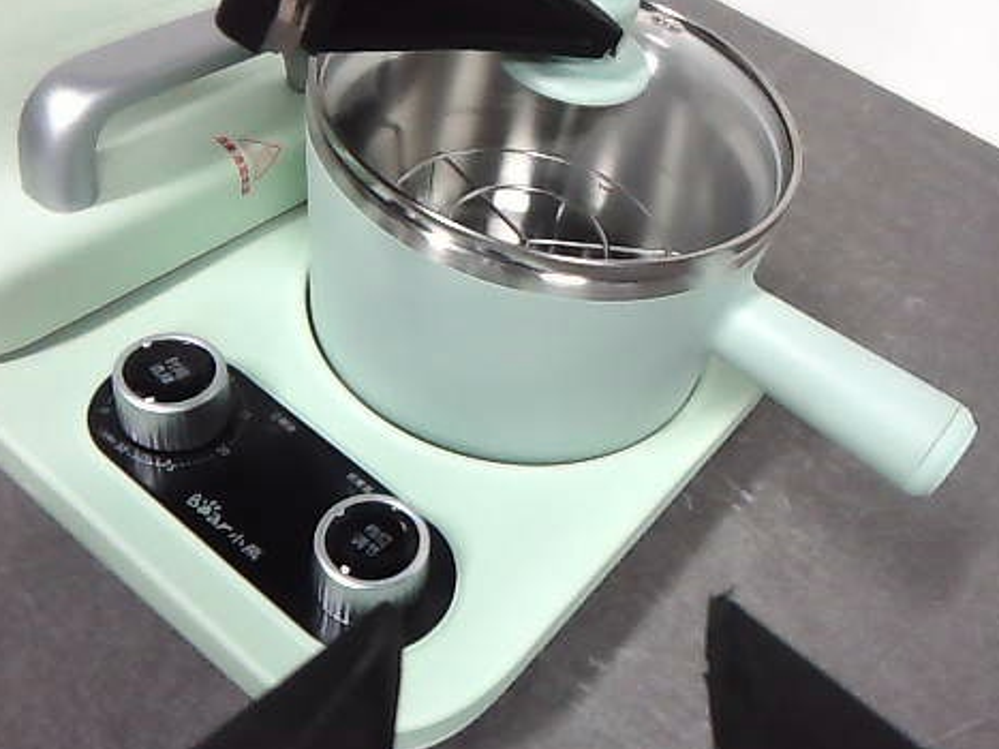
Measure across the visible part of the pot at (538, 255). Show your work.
Real size ~ 15.5 cm
Edges: (626, 444), (661, 7)
Size in pixels = sqrt((661 - 626)**2 + (444 - 7)**2) = 438 px
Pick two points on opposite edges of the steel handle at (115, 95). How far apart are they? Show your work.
Real size ~ 8.4 cm
Edges: (22, 183), (207, 11)
Size in pixels = sqrt((207 - 22)**2 + (183 - 11)**2) = 253 px
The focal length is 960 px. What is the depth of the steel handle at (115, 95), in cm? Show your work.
Distance = focal length * real size / size in pixels = 960 * 8.4 / 253 = 31.9 cm
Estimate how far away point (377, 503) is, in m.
0.281
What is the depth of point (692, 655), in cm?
35.3
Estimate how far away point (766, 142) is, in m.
0.321
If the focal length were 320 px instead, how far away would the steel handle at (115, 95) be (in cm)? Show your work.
Distance = focal length * real size / size in pixels = 320 * 8.4 / 253 = 10.6 cm
